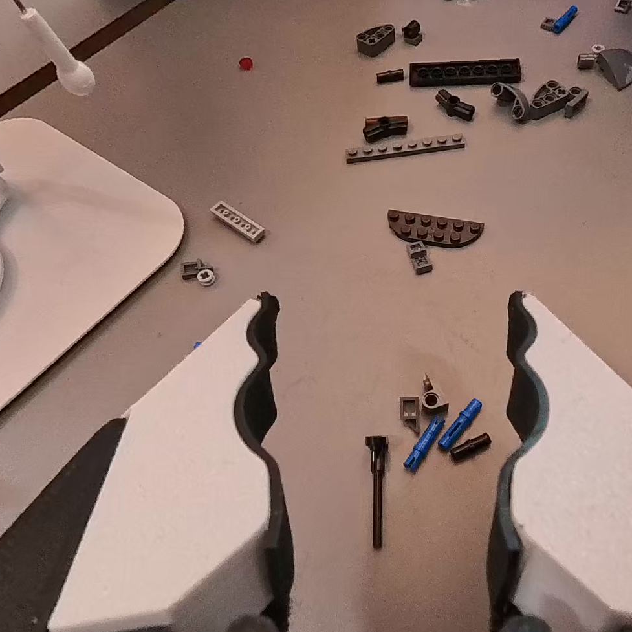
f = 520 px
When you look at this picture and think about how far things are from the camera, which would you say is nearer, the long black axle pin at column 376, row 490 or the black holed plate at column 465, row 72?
the long black axle pin

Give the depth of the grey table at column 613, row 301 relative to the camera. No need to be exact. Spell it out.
twenty-one centimetres

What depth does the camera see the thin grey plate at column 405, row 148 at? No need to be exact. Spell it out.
twenty-eight centimetres

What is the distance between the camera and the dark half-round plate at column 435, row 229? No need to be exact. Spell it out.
twenty-five centimetres

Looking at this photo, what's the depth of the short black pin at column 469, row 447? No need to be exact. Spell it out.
nineteen centimetres

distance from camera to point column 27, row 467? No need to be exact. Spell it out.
twenty-three centimetres

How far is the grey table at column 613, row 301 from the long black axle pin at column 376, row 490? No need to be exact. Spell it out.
thirteen centimetres

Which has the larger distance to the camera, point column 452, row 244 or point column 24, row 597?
point column 452, row 244

